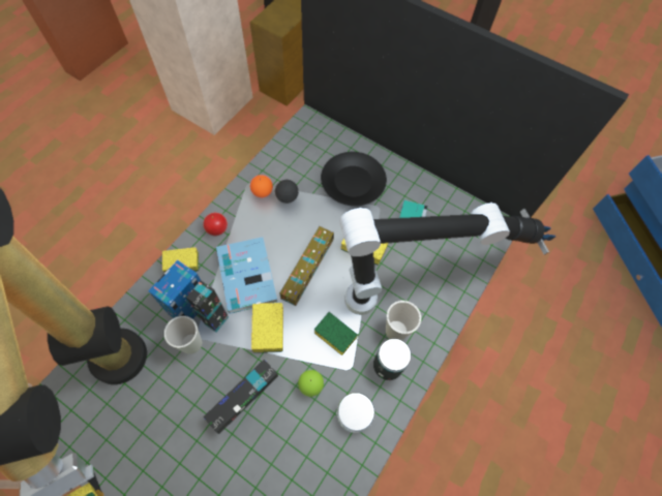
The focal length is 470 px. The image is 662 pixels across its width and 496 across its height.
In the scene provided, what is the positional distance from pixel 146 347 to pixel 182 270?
0.764 feet

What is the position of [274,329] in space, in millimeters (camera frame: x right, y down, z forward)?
(-136, 196, 1142)

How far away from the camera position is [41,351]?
6.786ft

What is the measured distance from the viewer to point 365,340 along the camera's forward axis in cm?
117.7

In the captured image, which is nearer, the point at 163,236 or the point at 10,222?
the point at 10,222

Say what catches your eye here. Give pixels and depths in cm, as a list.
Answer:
- book (246, 275): 121.7 cm
- box (306, 266): 121.5 cm
- plate (353, 179): 138.7 cm

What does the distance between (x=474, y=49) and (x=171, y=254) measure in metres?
0.879

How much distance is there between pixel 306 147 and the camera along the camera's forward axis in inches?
56.70

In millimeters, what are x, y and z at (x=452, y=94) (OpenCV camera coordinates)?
(297, -375, 1156)

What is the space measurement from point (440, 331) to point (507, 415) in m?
1.067

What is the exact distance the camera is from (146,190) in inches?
96.67

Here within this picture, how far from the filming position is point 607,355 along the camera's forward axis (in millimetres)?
2136

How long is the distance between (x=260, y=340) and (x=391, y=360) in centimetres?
31.5

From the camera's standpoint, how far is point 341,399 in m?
1.081

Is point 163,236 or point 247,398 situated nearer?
point 247,398

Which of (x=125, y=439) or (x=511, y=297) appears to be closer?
(x=125, y=439)

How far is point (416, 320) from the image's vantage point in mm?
1113

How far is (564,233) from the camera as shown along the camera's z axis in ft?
7.930
